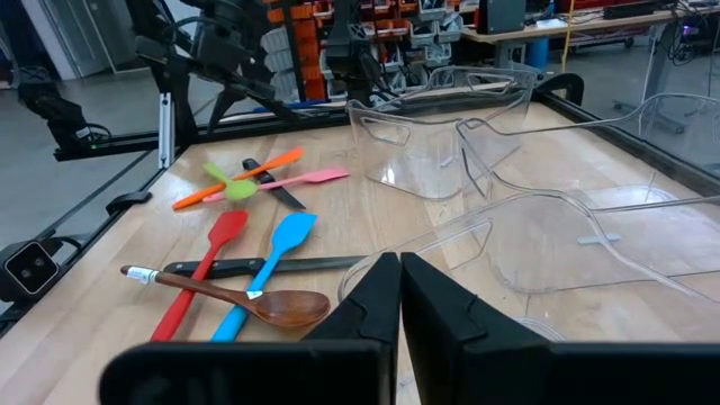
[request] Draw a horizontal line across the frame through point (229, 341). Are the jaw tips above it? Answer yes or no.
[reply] Yes.
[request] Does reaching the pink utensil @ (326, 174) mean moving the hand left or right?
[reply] Left, I think.
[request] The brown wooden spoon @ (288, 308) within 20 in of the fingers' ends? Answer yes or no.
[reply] yes
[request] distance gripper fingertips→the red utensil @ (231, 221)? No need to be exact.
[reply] Around 36 cm, I'd say.
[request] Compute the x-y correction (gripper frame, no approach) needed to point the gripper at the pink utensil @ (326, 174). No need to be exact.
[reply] It's 6 cm left and 9 cm down in the gripper's frame.
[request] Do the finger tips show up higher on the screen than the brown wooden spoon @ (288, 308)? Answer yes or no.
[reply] Yes.
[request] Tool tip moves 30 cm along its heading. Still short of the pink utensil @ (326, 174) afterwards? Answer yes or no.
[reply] yes
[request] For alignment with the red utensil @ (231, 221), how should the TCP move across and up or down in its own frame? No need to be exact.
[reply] To center the red utensil @ (231, 221) on the tool axis, the gripper moves 17 cm left and 11 cm down.
